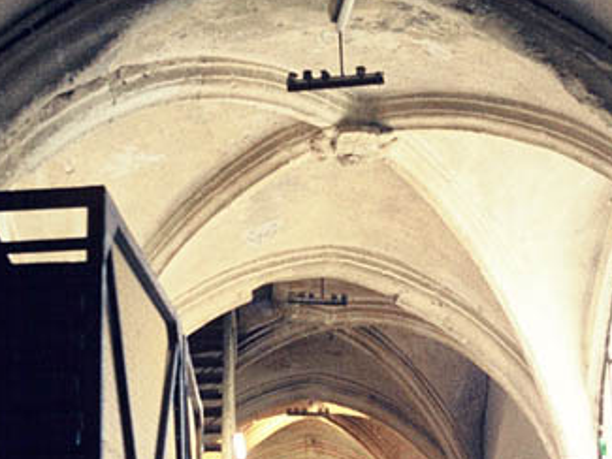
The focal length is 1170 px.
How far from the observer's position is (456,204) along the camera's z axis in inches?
402

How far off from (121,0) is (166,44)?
81 cm

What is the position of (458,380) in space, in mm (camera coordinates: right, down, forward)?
(2065, 2050, 15590)

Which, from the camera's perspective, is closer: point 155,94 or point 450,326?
point 155,94

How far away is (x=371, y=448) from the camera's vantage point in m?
20.7

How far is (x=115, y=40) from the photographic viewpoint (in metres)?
6.87

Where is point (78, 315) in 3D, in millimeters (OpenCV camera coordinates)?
(-781, 296, 4037)

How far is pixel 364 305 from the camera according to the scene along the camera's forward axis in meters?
14.0

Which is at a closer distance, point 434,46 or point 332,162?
point 434,46

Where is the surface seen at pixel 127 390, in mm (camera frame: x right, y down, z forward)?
(-653, 590, 4270)

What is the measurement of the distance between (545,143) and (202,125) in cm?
272

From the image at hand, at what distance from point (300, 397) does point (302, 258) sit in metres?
5.59

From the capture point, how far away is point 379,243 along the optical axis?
11.6 m

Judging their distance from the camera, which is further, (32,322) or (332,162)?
(332,162)

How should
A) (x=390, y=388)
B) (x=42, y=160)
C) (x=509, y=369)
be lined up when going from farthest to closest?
(x=390, y=388)
(x=509, y=369)
(x=42, y=160)

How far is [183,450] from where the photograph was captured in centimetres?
546

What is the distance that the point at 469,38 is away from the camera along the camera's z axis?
305 inches

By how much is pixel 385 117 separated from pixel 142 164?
1.95 meters

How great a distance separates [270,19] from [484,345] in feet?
17.5

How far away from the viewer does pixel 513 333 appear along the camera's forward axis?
37.3ft

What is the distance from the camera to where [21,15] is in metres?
6.74

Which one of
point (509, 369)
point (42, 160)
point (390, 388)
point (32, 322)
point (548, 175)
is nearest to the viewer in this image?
point (32, 322)

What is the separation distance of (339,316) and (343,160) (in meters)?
4.97
